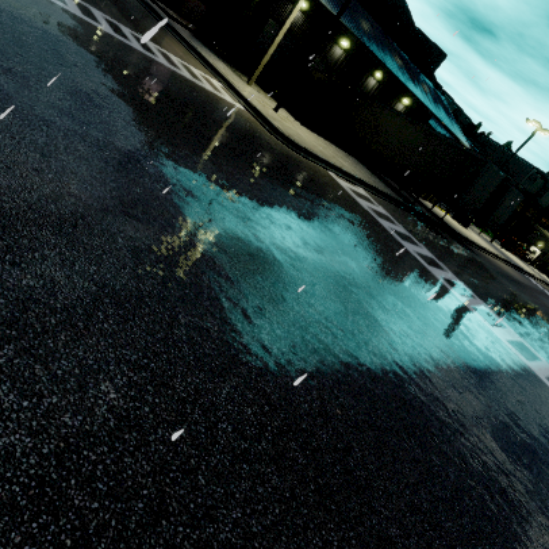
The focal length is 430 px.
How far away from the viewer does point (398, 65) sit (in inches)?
1173

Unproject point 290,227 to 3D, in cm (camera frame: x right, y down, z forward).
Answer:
(33, -100, 895)

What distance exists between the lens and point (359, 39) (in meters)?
24.1

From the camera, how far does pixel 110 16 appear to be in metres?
15.4

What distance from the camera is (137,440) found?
311cm

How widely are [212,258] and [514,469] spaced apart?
536 cm

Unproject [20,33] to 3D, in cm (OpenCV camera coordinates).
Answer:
(-494, -473, 819)

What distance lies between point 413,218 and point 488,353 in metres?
13.6

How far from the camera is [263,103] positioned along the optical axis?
67.7 ft

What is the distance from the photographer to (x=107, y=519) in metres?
2.60

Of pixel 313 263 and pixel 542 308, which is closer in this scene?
pixel 313 263

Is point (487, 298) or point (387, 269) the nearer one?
point (387, 269)

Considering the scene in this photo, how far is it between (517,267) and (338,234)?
122 ft

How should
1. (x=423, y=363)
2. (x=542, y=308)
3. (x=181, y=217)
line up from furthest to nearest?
(x=542, y=308), (x=423, y=363), (x=181, y=217)

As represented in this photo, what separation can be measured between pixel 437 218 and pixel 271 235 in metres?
24.4

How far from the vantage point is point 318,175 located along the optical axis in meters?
16.0

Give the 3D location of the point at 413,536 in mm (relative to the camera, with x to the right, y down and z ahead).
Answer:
(1270, 2376, 4092)

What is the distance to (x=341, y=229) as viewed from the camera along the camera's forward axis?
11.6 metres

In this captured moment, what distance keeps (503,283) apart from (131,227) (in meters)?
25.0

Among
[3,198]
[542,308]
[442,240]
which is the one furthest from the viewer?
[542,308]

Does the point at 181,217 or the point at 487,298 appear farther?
the point at 487,298

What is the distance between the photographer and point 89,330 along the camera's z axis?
360 cm

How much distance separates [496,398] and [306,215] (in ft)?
18.2
